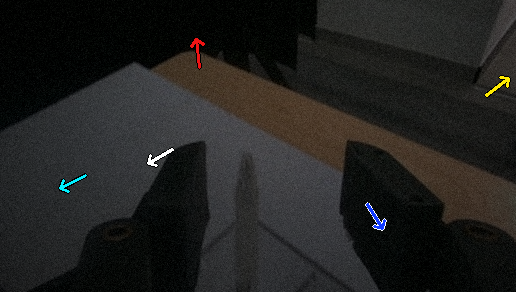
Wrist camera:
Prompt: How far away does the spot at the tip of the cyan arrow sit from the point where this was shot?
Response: The camera is 33.7 centimeters from the spot at the tip of the cyan arrow.

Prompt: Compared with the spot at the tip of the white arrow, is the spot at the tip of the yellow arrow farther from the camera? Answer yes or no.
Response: Yes

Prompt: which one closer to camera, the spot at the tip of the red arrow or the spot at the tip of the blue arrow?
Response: The nearer one is the spot at the tip of the blue arrow.

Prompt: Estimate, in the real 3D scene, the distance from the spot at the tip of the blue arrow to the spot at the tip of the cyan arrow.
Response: They're about 33.6 centimeters apart.

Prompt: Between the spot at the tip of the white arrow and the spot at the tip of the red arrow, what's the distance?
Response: Close to 100.1 centimeters.

